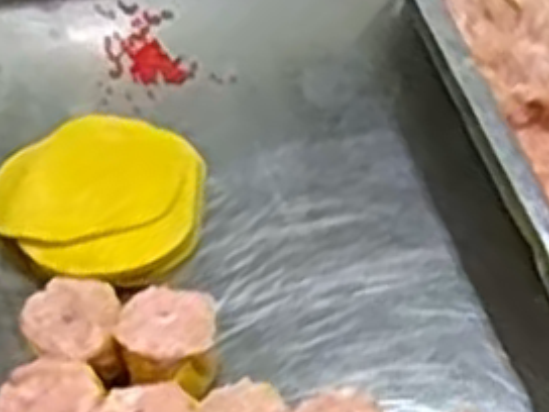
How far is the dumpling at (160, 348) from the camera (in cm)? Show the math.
Endpoints: (195, 290), (195, 397)
True size ≈ 4.1 cm
Apparent size = 397 − 290 = 107 px
Focal length ≈ 1300 px
Depth = focal length × true size ÷ apparent size = 1300 × 4.1 ÷ 107 = 49.8 cm
